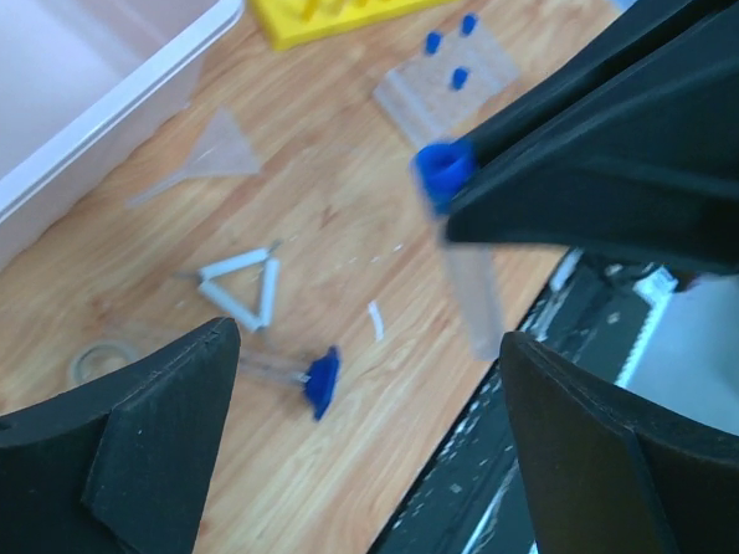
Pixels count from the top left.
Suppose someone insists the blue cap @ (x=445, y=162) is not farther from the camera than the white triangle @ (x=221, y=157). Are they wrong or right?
right
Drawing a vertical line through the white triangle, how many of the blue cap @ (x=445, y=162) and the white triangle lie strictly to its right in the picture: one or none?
one
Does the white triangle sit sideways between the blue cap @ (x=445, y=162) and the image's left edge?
yes
